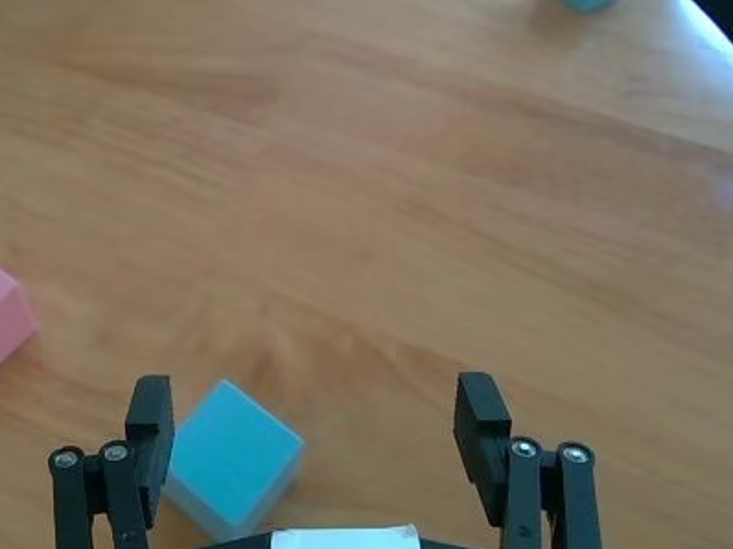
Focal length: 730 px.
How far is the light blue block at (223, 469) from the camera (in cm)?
21.0
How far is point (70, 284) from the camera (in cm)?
26.5
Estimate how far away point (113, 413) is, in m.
0.235
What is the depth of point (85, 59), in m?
0.341
